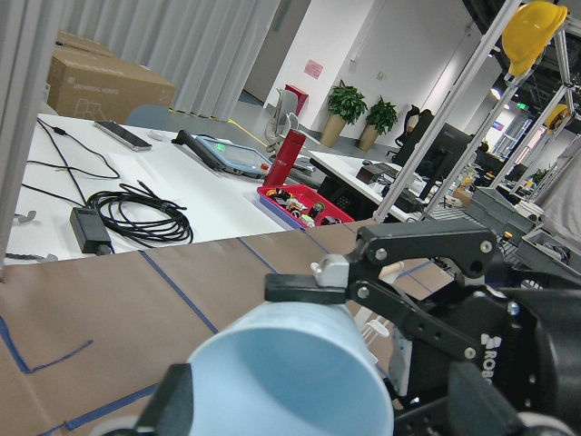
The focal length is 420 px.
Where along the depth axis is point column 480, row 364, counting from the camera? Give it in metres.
0.211 m

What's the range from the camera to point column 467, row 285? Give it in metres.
0.212 m

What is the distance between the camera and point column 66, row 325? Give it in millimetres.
501 mm

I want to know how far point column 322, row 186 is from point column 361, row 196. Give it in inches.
10.3 in

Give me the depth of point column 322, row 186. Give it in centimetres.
229.8 cm

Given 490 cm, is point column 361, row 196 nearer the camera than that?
yes

